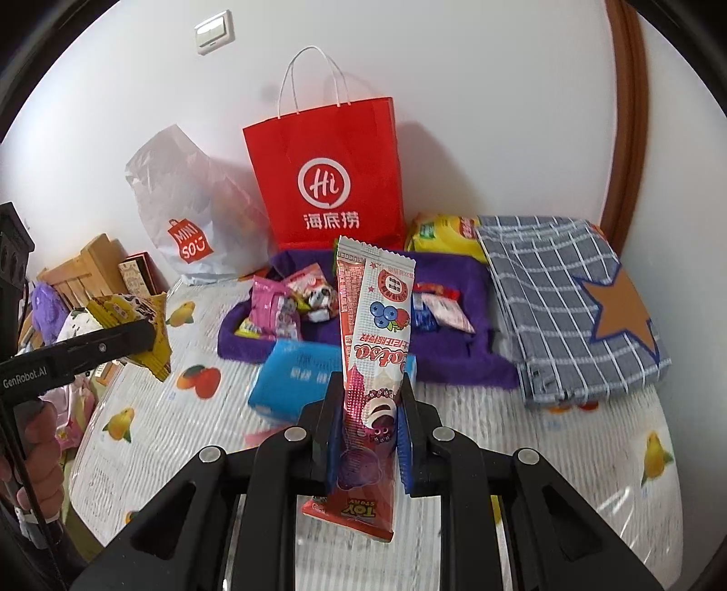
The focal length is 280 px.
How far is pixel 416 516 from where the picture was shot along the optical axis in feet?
0.654

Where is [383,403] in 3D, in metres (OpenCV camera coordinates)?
(0.005, 0.034, 0.097)

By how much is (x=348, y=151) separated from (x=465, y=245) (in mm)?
240

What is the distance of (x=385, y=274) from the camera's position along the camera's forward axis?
11.2cm

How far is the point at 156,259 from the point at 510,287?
0.947 meters

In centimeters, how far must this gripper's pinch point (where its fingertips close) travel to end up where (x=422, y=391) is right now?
18.7

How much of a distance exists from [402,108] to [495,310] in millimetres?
370

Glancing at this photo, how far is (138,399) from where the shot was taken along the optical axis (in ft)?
1.016

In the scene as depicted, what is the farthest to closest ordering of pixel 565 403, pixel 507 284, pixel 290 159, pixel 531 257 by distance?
pixel 531 257 > pixel 290 159 > pixel 507 284 > pixel 565 403

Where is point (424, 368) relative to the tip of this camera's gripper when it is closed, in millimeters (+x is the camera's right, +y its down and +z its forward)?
(58, 28, 164)

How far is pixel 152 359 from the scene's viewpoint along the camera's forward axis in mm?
131

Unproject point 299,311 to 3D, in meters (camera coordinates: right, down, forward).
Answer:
(-0.092, 0.003, 0.363)

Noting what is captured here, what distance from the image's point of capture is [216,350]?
0.373 meters

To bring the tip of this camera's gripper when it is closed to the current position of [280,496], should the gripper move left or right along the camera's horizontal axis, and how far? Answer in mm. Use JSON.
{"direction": "left", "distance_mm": 22}

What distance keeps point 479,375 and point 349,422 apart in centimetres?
22.8

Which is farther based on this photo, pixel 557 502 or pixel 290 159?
pixel 290 159

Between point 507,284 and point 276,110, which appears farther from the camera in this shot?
point 276,110

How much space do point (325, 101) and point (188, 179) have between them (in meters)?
0.270

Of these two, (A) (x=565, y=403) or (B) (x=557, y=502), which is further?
(A) (x=565, y=403)

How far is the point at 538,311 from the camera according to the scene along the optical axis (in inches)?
12.39

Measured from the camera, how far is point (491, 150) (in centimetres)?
41.6

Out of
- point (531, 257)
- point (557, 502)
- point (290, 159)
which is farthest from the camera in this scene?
point (531, 257)

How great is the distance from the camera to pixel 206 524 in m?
0.041

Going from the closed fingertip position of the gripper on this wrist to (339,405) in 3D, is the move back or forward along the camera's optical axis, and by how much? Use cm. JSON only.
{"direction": "back", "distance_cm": 3.6}

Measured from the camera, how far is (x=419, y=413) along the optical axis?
9.1 cm

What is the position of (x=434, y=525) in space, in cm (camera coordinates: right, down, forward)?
(5.8, 19.2, 19.0)

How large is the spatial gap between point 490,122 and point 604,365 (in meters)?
0.429
